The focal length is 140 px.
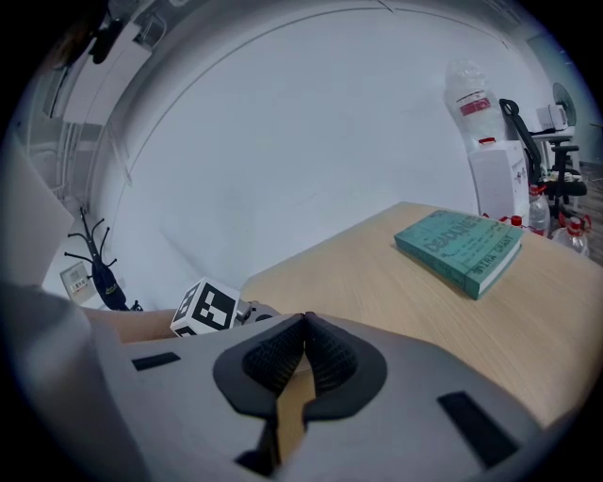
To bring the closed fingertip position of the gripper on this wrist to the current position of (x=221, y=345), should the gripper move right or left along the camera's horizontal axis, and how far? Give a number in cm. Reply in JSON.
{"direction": "left", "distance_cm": 3.5}

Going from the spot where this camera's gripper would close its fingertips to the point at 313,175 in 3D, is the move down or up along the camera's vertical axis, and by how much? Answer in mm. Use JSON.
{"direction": "up", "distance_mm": 399}

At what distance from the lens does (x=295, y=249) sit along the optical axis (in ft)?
2.799

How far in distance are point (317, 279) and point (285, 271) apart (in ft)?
0.814

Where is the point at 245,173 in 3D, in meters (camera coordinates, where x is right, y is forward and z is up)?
(-0.326, 0.737, 0.383)

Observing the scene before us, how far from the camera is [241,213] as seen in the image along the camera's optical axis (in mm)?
816

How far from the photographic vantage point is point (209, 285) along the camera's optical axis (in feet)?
0.594

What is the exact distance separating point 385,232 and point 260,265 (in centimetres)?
75.5

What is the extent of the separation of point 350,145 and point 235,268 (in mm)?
1053

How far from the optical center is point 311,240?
2.711 ft

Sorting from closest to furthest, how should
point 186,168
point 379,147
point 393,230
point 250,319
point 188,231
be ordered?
1. point 250,319
2. point 393,230
3. point 379,147
4. point 186,168
5. point 188,231

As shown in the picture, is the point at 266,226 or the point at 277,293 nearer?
the point at 277,293

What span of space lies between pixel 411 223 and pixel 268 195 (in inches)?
27.18

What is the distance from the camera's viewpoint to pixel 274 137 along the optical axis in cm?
66.4

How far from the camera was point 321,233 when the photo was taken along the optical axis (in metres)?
0.808

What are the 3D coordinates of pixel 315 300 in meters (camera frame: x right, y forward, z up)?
(0.033, 0.374, -0.162)

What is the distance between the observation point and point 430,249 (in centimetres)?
24.3

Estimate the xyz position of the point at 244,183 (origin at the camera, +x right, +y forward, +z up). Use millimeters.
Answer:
(-335, 756, 334)

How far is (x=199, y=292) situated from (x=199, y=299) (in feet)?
0.035

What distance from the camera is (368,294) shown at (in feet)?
0.966

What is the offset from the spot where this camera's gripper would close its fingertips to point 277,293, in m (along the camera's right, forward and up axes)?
(-0.091, 0.417, -0.144)

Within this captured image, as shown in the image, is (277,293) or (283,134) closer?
(277,293)

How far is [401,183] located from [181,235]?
1537 millimetres

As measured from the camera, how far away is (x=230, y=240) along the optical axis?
884mm

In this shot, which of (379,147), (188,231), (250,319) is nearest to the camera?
(250,319)

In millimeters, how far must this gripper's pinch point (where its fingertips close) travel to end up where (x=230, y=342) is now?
55
